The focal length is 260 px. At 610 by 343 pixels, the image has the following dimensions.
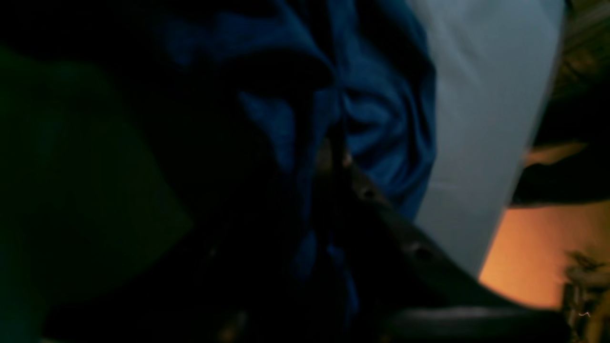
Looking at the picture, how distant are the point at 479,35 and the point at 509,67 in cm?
5.4

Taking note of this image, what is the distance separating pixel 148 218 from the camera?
0.12 meters

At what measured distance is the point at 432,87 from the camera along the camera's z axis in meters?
0.20

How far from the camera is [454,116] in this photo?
23.8cm

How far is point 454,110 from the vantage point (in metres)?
0.24

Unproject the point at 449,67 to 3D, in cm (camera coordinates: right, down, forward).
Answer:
(13.3, -10.2, 24.7)

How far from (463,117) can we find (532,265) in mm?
1421

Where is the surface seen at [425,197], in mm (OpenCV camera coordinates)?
(93, 19, 207)

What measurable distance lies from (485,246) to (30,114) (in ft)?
1.03

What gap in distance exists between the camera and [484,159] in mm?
244

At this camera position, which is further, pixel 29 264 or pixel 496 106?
pixel 496 106

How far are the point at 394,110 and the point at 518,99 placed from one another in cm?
20.7

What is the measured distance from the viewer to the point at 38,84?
11.8 cm

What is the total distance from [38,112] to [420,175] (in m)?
0.22

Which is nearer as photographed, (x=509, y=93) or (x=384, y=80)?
(x=384, y=80)

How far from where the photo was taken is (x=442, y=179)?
21.8 centimetres

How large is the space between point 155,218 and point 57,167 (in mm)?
48

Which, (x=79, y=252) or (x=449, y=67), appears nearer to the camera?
(x=79, y=252)

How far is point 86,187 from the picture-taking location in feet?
0.39

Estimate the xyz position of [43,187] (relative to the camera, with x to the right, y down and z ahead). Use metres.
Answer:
(-0.125, 0.006, 0.119)

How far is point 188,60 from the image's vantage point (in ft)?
0.46

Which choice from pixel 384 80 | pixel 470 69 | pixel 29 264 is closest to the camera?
pixel 29 264

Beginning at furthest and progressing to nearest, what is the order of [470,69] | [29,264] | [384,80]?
[470,69]
[384,80]
[29,264]
